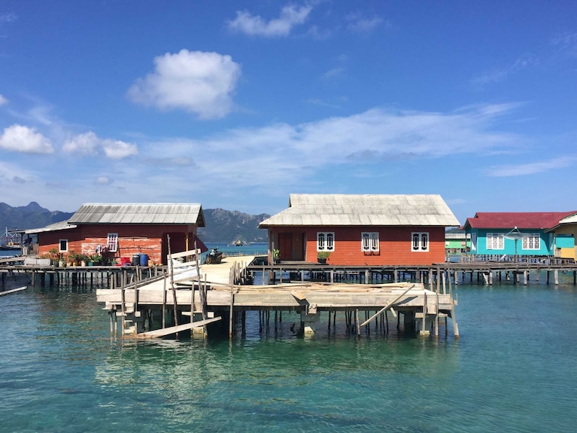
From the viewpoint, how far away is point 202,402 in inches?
469

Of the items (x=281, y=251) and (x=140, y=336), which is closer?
(x=140, y=336)

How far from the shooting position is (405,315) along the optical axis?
787 inches

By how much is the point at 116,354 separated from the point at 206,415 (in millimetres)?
6370

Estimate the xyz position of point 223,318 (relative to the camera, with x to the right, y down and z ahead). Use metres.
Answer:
(-2.79, 4.36, 20.59)

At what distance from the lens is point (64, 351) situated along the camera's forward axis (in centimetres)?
1682

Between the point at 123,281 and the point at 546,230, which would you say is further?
the point at 546,230

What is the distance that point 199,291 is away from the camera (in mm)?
17420

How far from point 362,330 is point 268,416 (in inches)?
377

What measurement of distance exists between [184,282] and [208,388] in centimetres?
653

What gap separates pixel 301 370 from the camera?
14509 mm

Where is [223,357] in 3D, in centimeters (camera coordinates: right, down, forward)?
(-213, 464, 1593)

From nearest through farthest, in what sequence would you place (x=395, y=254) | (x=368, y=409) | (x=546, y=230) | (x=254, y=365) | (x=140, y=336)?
(x=368, y=409)
(x=254, y=365)
(x=140, y=336)
(x=395, y=254)
(x=546, y=230)

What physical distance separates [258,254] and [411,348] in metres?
32.1

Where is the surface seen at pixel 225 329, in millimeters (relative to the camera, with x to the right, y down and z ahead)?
(-2656, 4746, 20329)

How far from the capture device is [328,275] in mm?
39768

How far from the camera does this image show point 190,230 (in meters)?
38.9

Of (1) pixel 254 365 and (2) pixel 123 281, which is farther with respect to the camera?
(2) pixel 123 281

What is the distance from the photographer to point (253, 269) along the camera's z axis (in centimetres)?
3258

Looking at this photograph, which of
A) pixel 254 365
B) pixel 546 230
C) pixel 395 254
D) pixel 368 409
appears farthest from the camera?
pixel 546 230

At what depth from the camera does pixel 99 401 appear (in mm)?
11904

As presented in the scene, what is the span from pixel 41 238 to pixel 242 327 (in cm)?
2678

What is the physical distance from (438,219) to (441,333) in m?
18.2
